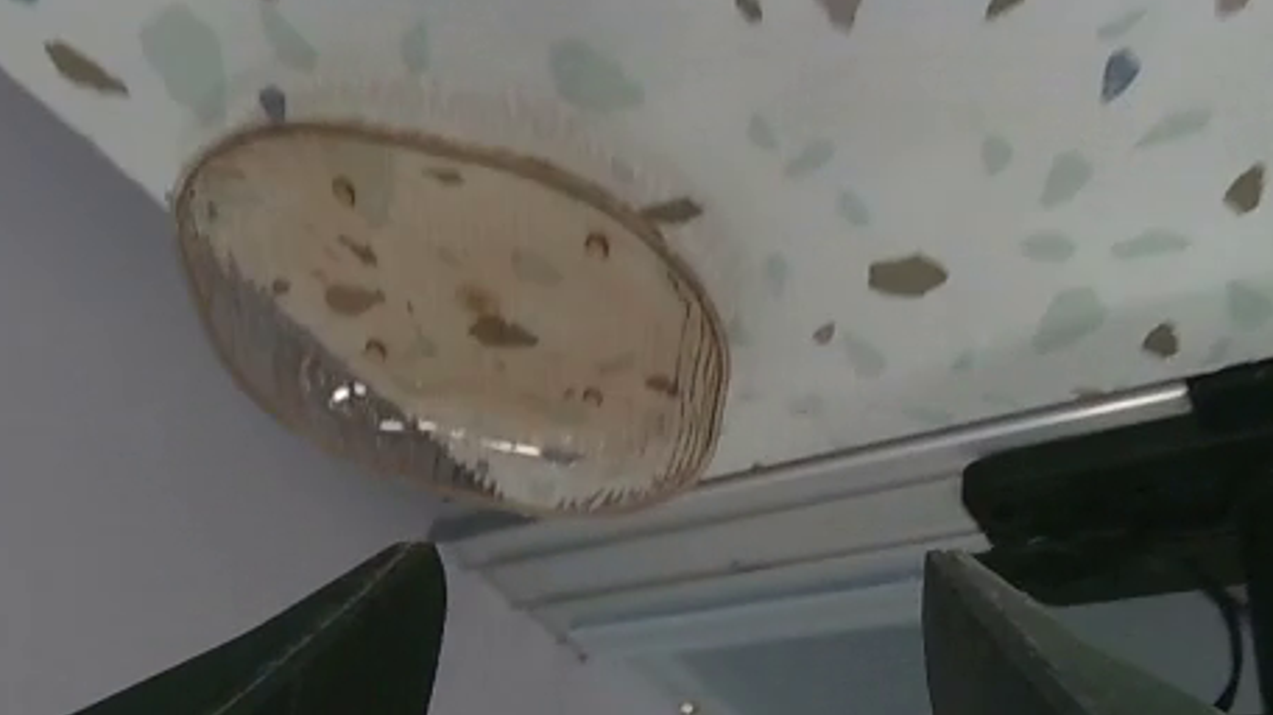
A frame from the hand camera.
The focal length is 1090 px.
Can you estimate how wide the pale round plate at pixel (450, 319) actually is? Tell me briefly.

The real width of the pale round plate at pixel (450, 319) is roughly 14.6cm.

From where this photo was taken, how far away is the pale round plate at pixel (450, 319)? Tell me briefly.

The camera sees the pale round plate at pixel (450, 319) at a depth of 30.3cm.

